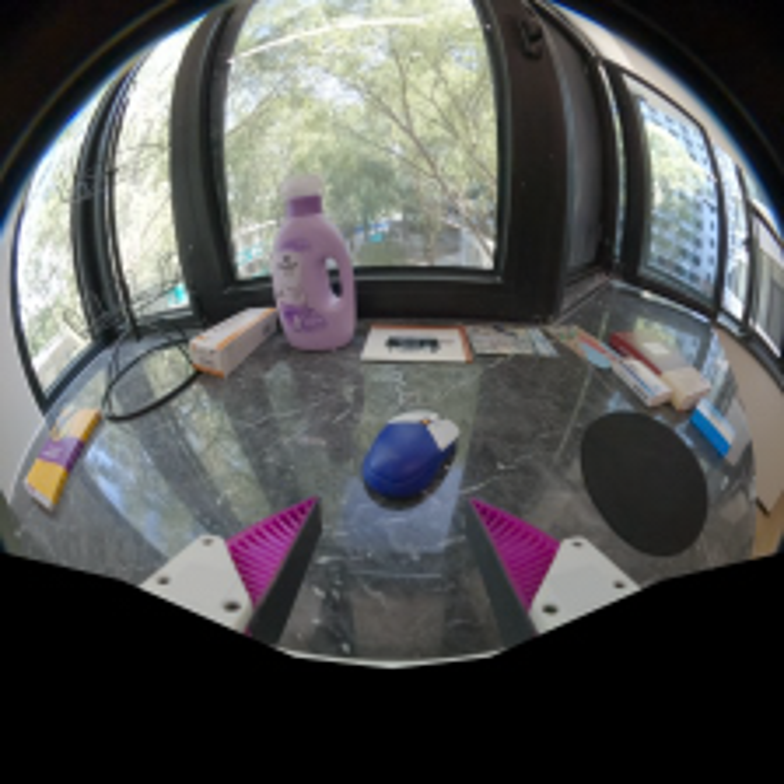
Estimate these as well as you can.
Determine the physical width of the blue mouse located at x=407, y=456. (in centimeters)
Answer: About 6.5 cm.
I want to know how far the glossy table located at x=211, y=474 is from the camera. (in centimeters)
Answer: Depth: 27.5 cm.
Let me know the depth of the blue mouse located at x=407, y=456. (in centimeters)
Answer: The depth is 25.2 cm.
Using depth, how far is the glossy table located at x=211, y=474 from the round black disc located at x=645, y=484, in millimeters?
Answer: Best guess: 469 mm.
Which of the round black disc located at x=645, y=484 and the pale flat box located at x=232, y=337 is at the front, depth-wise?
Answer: Pretty sure it's the round black disc.
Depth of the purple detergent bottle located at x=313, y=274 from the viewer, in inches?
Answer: I'd say 16.0 in.
